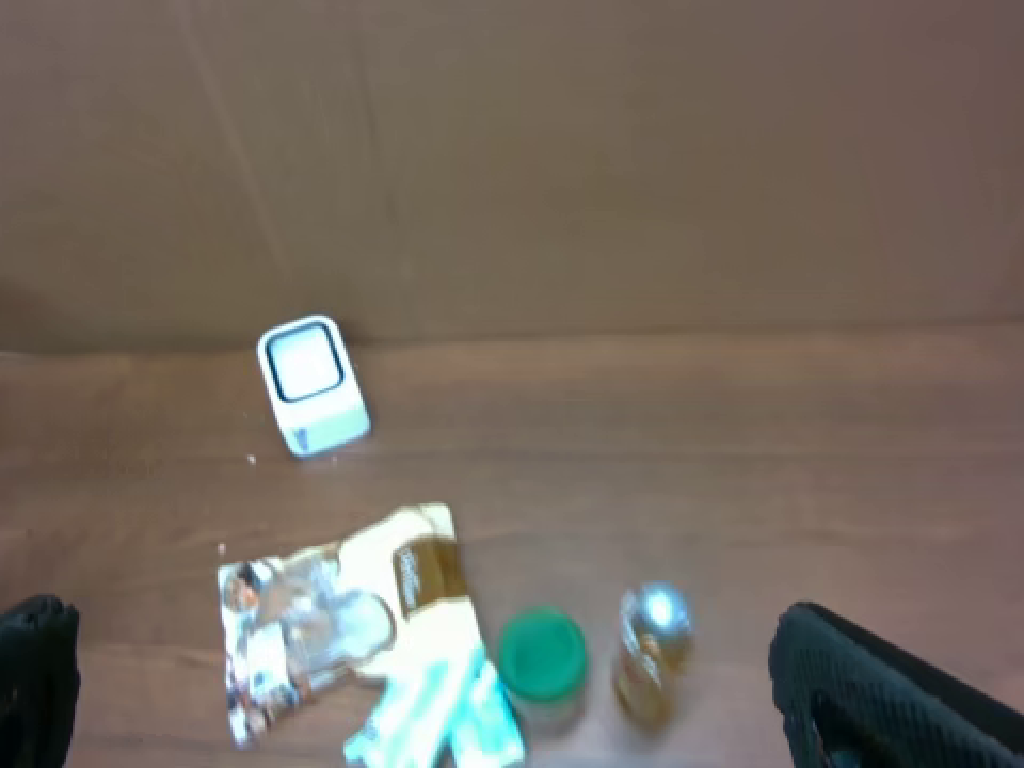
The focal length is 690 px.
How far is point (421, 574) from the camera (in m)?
0.593
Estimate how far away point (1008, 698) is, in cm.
50.9
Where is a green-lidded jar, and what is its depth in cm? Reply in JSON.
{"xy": [540, 651], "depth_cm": 50.0}
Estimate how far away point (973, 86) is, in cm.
54.8
